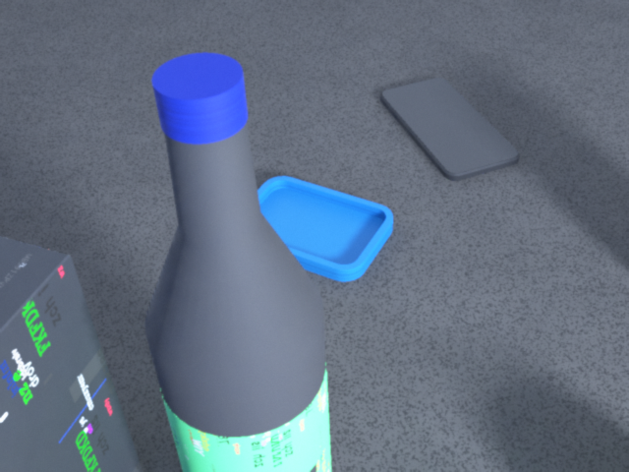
What is the depth value of the tray near (325, 226)? Answer in mm. A rough figure will do. Leave out the unit.
657
How far into the scene is the phone near (449, 129), counting from the camera? Answer in mm. A rough figure will do. Leave out the unit.
745
Estimate how far from the lens pixel (379, 310) is. Answer in mm. A rough figure will do. Leave out the unit.
590
Is pixel (345, 468) at less than 300 millimetres from the camera?
no
Measure how much further back pixel (180, 444) is relative to the bottle near (231, 294). Answer in mm. A rough figure will do. Leave out the unit.
64
Could you check which is nearer to the camera, pixel (84, 405) or pixel (289, 296)?
pixel (289, 296)
please estimate depth for pixel (193, 455)
Answer in mm. A rough figure will do. Leave out the unit.
359
From where this photo was taken, how far away is pixel (99, 445)? Answer in mm. A rough figure will do. Leave out the unit.
423
